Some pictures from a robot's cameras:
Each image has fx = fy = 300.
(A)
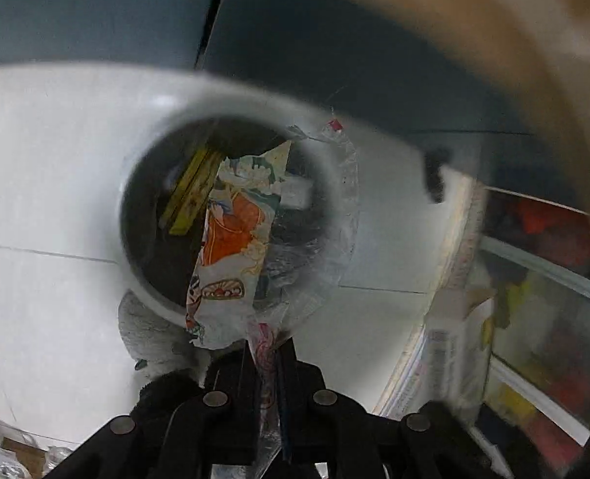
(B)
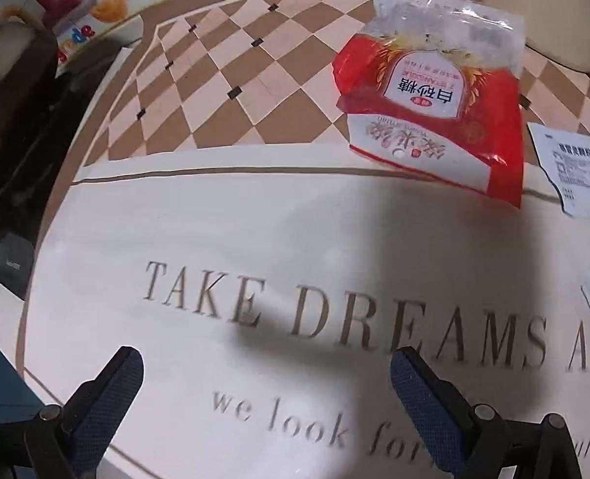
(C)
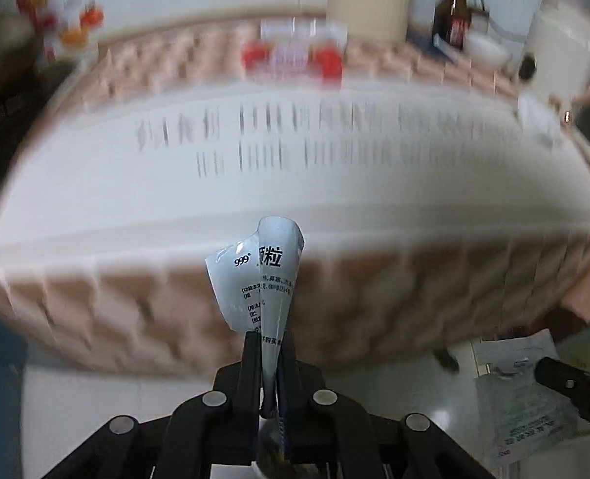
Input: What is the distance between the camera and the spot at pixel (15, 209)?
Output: 224 millimetres.
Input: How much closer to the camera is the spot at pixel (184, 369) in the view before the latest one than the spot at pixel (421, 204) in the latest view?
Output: 67 millimetres.
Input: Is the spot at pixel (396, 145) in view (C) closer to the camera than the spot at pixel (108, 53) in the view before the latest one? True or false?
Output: True.
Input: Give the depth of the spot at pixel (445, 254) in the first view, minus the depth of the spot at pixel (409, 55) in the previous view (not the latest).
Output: 591 millimetres.
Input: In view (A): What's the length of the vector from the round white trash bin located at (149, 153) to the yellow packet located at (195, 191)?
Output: 142 millimetres.
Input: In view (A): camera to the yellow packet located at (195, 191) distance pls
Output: 410 millimetres.
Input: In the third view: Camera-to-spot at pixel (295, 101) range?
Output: 307 millimetres.
